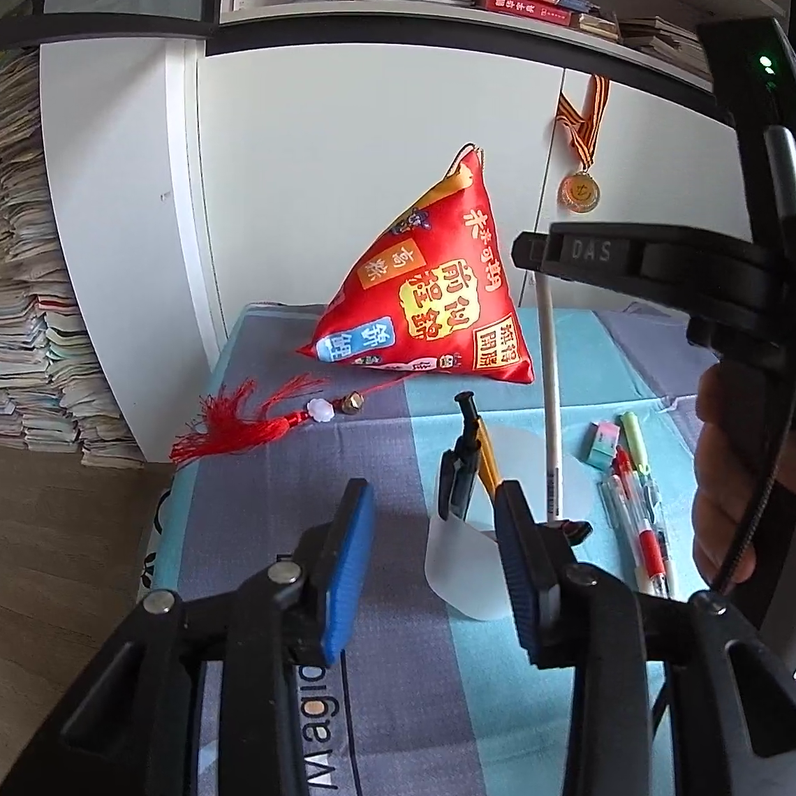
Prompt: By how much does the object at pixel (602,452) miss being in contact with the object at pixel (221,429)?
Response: 219 millimeters

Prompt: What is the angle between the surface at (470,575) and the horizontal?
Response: 90°

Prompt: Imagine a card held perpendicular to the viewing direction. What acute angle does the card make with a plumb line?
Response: 43°

